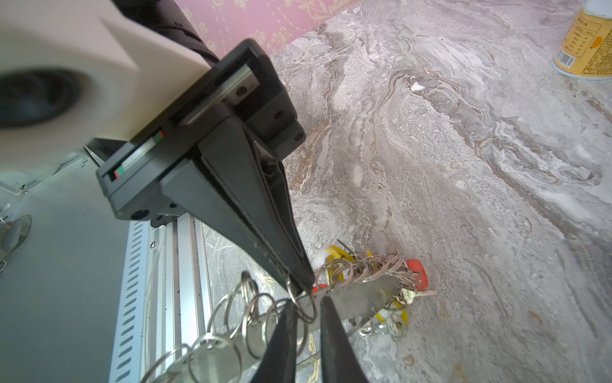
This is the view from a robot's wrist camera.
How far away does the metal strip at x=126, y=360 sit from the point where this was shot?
Depth: 24.4 cm.
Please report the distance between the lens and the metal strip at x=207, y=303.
Around 25.2 cm.
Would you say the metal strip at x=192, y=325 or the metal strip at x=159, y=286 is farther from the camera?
That's the metal strip at x=159, y=286.
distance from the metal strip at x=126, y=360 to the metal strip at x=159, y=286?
Looks like 7.4 cm.
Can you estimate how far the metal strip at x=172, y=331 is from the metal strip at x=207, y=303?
Roughly 4.8 cm.
